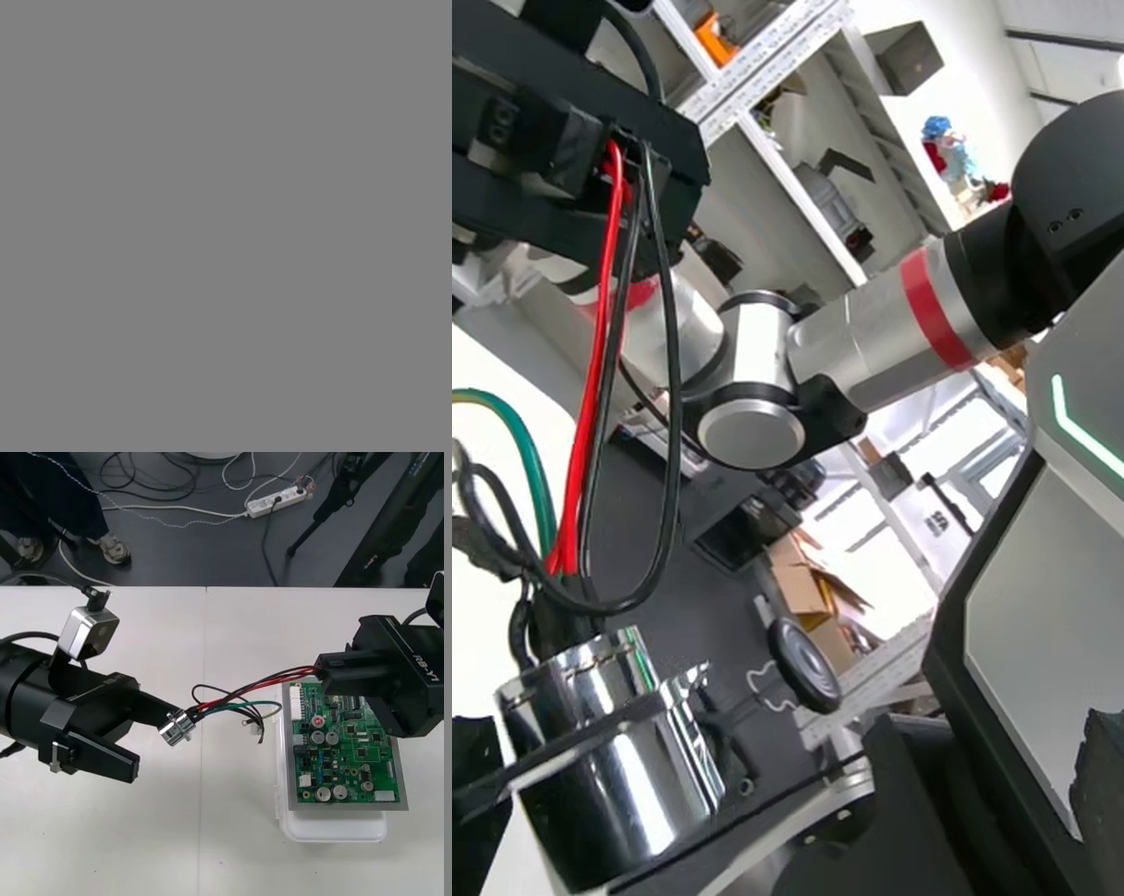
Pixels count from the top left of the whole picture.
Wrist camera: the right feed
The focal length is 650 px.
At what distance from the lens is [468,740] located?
3.79 inches

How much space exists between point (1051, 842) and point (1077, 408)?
0.547 feet

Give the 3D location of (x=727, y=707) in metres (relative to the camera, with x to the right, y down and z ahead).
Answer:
(-0.204, 0.885, 2.219)

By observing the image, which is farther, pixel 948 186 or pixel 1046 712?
pixel 948 186

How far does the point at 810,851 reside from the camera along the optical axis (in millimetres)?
362

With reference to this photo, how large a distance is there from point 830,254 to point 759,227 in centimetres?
37.6

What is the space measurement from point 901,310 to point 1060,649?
0.854ft

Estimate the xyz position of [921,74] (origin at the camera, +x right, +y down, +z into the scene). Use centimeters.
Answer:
(55.1, -155.1, 263.5)

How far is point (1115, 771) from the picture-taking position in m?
0.094

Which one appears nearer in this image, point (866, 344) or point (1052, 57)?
point (866, 344)

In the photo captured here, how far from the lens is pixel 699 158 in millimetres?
237

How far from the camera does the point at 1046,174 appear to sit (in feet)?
1.231

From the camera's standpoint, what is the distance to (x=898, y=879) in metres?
0.301

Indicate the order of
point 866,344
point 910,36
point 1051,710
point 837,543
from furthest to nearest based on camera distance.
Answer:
point 837,543
point 910,36
point 866,344
point 1051,710

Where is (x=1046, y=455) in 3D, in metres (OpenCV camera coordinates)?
(0.115, 0.004, 0.284)

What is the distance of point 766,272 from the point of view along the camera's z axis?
3194 millimetres

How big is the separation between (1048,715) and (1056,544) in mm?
67

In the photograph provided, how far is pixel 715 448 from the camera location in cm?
47.3

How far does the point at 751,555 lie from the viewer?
3.147 m

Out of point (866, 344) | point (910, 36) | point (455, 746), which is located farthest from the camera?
point (910, 36)

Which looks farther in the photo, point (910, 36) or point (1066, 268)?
point (910, 36)

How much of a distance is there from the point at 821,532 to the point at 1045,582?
3409mm

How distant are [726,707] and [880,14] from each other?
3892 mm
